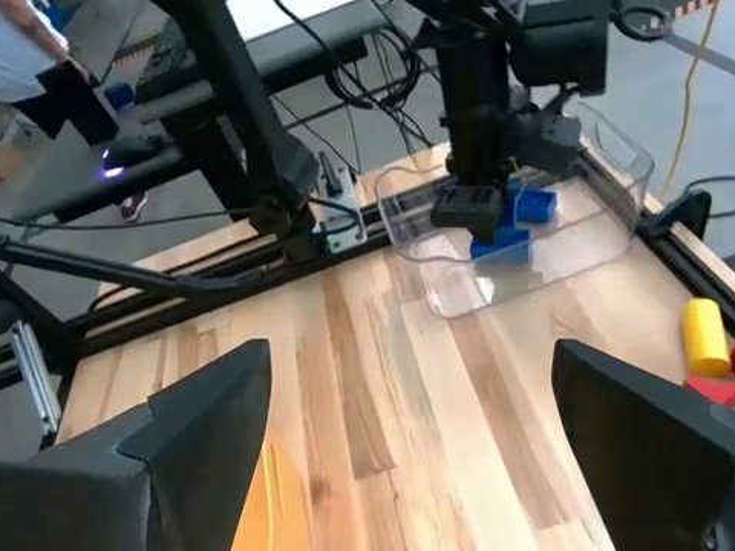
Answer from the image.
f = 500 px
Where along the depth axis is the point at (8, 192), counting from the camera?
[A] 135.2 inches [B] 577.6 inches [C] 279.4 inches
A
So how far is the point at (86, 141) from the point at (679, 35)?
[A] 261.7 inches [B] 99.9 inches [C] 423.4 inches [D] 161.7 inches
B
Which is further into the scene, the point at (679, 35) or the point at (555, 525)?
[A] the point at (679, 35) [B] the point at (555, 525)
A
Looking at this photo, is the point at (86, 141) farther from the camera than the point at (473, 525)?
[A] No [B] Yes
B
